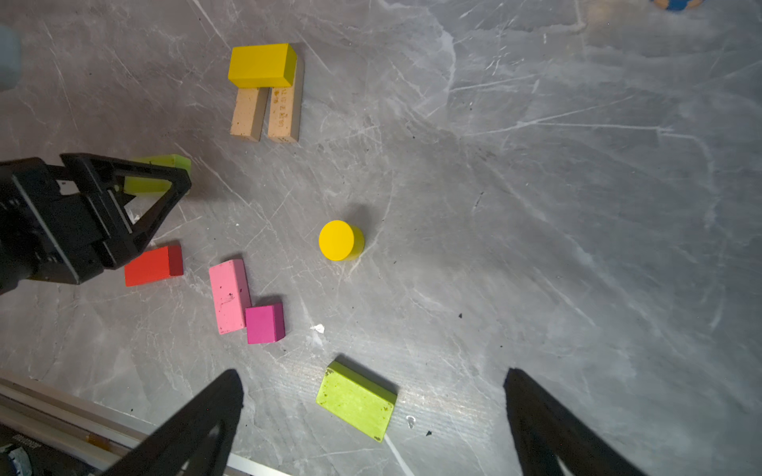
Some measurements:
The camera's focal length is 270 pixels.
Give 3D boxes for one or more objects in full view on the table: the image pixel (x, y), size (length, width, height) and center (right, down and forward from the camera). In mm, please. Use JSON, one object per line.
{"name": "yellow cylinder", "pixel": [339, 240], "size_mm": [30, 30, 31], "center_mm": [-29, 3, 223]}
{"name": "pink rectangular block", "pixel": [265, 324], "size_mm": [31, 29, 15], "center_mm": [-103, 72, 243]}
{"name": "pink rectangular block", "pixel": [231, 296], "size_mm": [59, 31, 15], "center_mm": [-140, 51, 253]}
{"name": "natural wooden block", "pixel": [285, 105], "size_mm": [75, 26, 15], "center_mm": [-89, -123, 253]}
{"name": "natural wooden block", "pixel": [249, 113], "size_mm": [49, 26, 15], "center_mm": [-130, -115, 261]}

